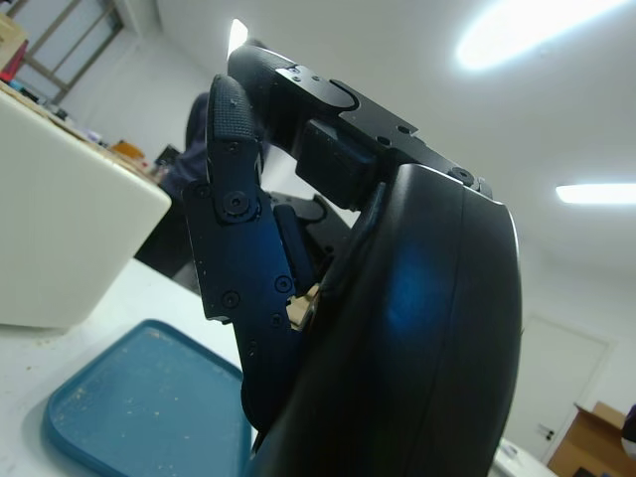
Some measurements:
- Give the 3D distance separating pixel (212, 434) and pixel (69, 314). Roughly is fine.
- 16 cm
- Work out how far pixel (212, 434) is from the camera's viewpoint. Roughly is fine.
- 24 cm
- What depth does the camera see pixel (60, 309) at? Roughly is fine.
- 25 cm
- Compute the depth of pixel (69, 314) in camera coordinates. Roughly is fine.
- 26 cm
